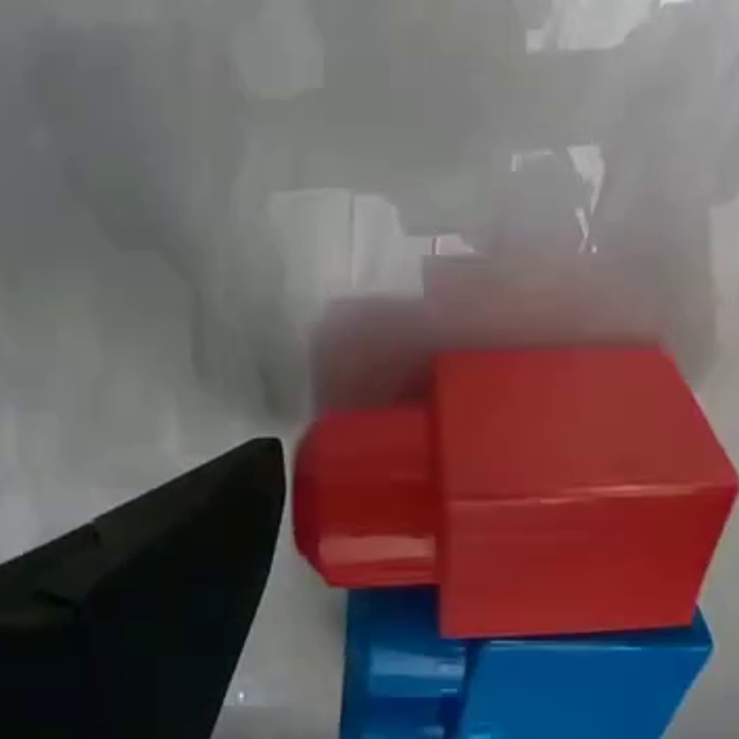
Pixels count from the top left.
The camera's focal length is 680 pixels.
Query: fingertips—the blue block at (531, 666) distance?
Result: around 3.2 cm
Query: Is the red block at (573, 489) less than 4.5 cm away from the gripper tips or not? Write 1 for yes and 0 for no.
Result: 1
